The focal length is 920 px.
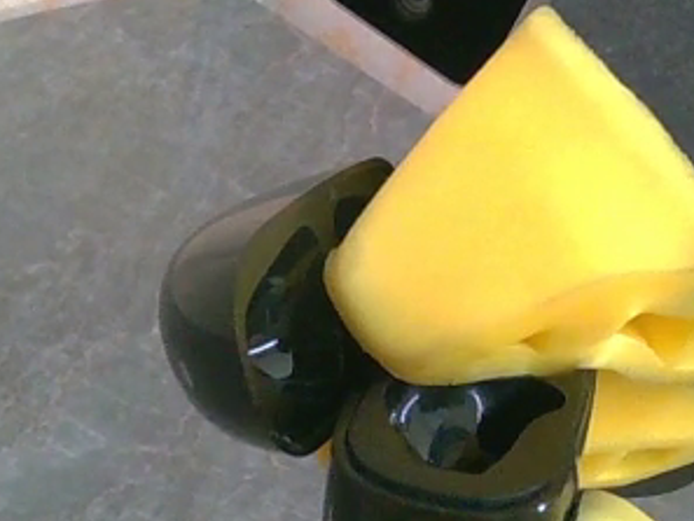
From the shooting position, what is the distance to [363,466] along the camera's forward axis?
0.075 metres

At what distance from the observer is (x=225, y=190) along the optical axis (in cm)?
62.8

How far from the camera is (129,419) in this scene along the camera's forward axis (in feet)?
1.544

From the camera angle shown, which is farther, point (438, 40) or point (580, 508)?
point (438, 40)

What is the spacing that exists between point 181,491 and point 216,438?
0.036m

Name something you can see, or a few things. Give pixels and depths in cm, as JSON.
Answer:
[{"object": "domed lid", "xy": [258, 342], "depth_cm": 9.4}]

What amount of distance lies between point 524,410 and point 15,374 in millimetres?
421

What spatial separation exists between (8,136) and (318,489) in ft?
1.025

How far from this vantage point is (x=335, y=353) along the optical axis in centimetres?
9.8

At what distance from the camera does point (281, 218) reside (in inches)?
3.81

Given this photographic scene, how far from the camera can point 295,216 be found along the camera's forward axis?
0.098m

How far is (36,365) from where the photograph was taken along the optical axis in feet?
1.572

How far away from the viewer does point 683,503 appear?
53.3cm

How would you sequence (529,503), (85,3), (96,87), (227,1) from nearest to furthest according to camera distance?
1. (529,503)
2. (96,87)
3. (85,3)
4. (227,1)

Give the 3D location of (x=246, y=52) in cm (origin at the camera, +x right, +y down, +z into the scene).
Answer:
(-8.3, -17.4, 77.1)

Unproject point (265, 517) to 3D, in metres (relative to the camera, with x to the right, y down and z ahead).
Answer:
(-0.039, 0.124, 0.450)

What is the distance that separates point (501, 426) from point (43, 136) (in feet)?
1.880

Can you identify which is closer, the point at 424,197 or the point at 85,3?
the point at 424,197
